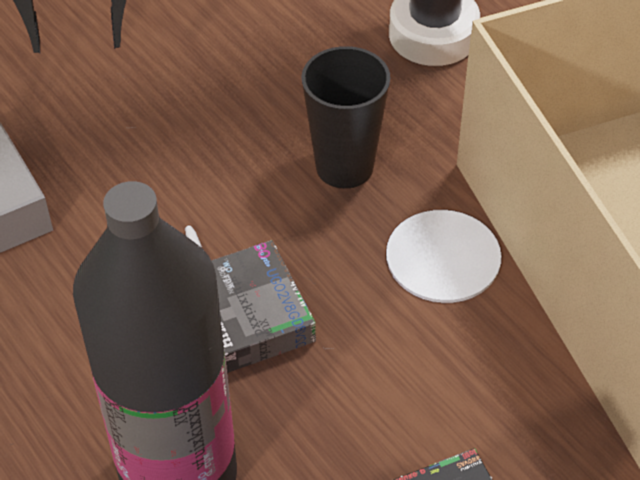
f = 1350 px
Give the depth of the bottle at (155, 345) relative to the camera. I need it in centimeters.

80 centimeters

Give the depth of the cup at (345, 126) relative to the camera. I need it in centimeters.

110 centimeters

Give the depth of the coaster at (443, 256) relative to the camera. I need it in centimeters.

113 centimeters

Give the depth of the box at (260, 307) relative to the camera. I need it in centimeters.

107 centimeters

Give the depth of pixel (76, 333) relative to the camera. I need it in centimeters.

108 centimeters

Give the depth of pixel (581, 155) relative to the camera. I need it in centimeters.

120 centimeters

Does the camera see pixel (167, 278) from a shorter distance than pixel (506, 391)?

yes

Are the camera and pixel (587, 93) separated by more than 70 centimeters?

yes

